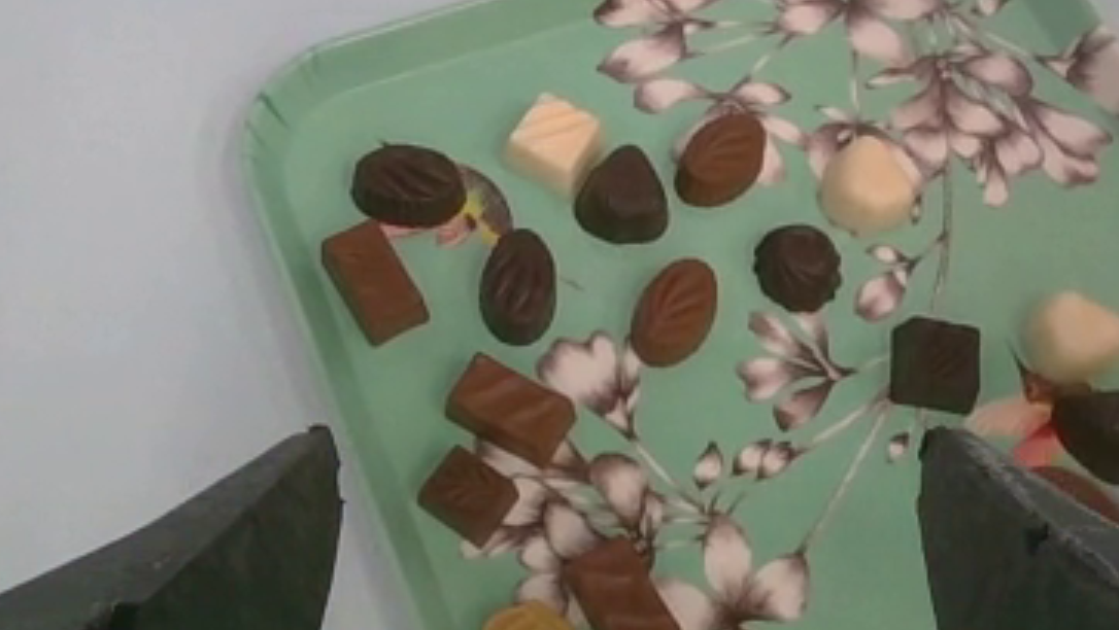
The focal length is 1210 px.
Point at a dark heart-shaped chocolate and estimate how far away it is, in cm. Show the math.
Position in the image: (619, 205)
Edges: (621, 146), (621, 242)
Apparent size = 242 - 146 = 96 px
True size ≈ 3.2 cm
Distance = focal length * true size / apparent size = 1210 * 3.2 / 96 = 40.3 cm
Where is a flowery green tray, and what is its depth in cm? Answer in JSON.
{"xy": [910, 13], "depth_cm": 45.3}
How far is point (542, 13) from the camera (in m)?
0.425
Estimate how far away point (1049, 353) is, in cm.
38.9
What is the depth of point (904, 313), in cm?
39.8
